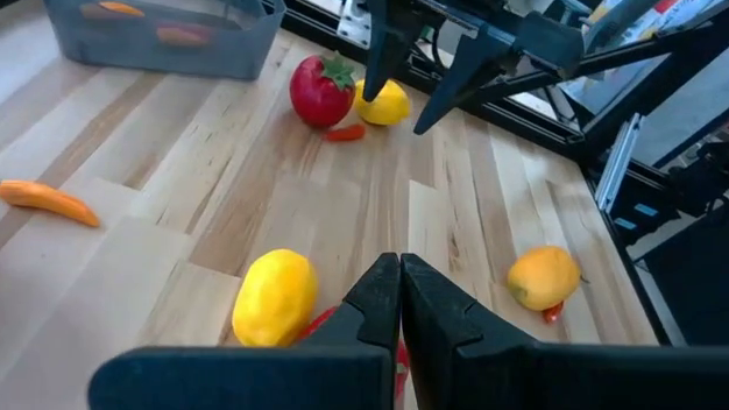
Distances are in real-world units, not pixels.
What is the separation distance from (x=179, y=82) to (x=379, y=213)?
23.2 cm

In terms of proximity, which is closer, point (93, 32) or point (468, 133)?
point (93, 32)

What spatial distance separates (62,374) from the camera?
196 millimetres

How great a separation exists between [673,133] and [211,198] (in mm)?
2786

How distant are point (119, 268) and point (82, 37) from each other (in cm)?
21.1

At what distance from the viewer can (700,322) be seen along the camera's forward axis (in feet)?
5.72

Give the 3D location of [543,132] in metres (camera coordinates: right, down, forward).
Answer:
(0.287, -0.117, 0.602)

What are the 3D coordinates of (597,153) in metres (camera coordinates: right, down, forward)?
(0.374, -0.083, 0.597)

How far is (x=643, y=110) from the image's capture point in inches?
21.56

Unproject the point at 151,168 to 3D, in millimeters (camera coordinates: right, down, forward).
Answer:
(-166, -29, 294)

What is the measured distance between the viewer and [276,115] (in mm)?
393

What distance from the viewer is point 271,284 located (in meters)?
0.23

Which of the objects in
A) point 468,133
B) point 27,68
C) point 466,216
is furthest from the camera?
point 468,133

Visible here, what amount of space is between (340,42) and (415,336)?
0.51 metres

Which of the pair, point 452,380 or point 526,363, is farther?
point 452,380

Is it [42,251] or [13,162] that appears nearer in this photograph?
[42,251]

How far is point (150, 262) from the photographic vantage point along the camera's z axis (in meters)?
0.25

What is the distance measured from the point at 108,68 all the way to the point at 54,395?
27.7 centimetres

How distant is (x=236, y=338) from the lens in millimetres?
241

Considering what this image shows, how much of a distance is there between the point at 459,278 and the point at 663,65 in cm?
43.8

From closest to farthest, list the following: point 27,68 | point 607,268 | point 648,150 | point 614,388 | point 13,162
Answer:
point 614,388 < point 13,162 < point 27,68 < point 607,268 < point 648,150

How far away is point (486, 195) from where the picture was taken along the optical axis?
1.495ft

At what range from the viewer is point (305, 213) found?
32.9 cm
